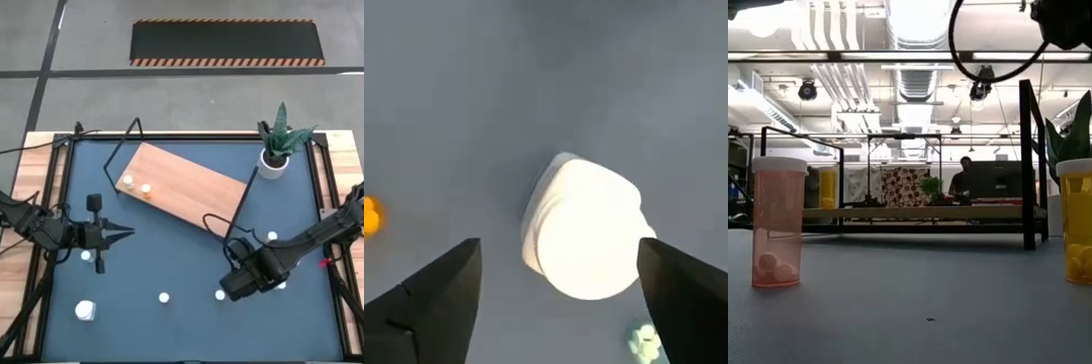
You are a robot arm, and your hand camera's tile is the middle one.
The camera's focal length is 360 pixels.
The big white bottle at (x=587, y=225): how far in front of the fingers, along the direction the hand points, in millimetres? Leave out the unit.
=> 12
